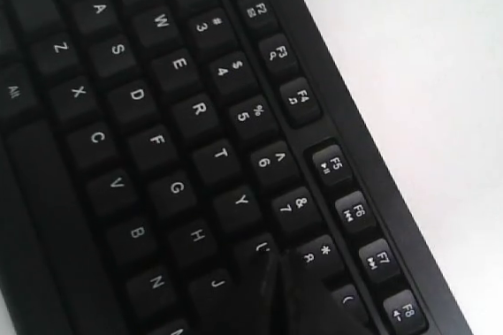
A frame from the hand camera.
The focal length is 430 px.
By how much should the gripper move forward to bring its tips level with the keyboard at (179, 134)?
[A] 0.060 m
[B] 0.095 m
Answer: [A]
How far sideways must you move the gripper to be aligned with the keyboard at (179, 134)?
[A] right: 0.036 m
[B] left: 0.036 m
Answer: [B]
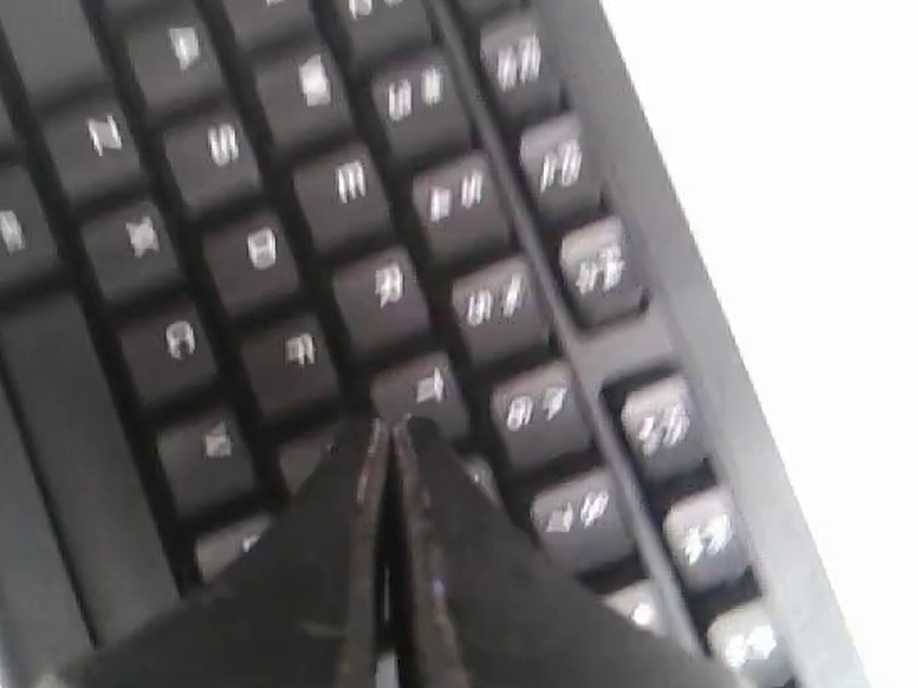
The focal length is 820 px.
By how much should the gripper move forward to bring its tips level with the keyboard at (215, 188)?
[A] 0.022 m
[B] 0.011 m
[C] 0.096 m
[D] 0.046 m
Answer: [D]
How far sideways must you move the gripper to be aligned with the keyboard at (215, 188)?
[A] left: 0.031 m
[B] right: 0.031 m
Answer: [A]
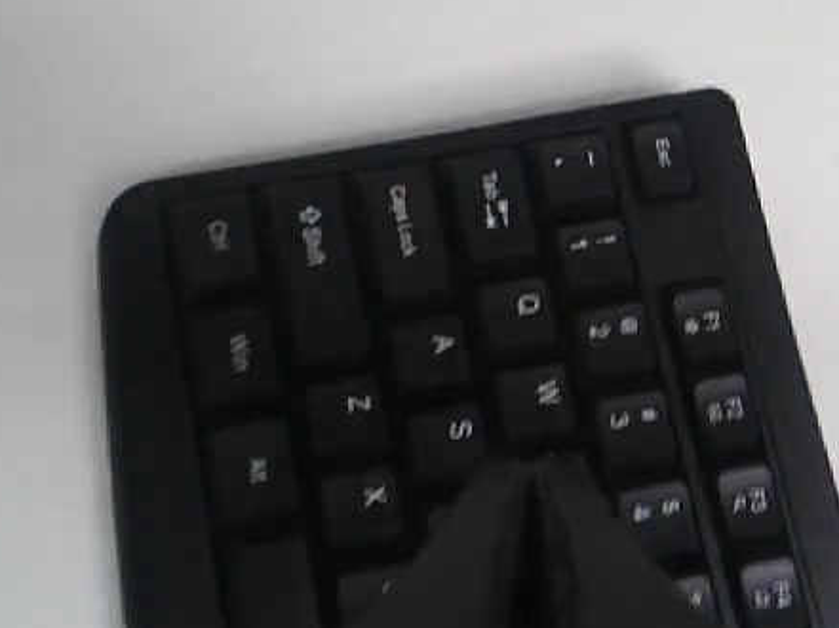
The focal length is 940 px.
By how much should the gripper move forward to bring its tips level with the keyboard at (343, 326)?
[A] 0.080 m
[B] 0.055 m
Answer: [A]
How far sideways must you move the gripper to be aligned with the keyboard at (343, 326)?
[A] left: 0.037 m
[B] right: 0.037 m
Answer: [A]
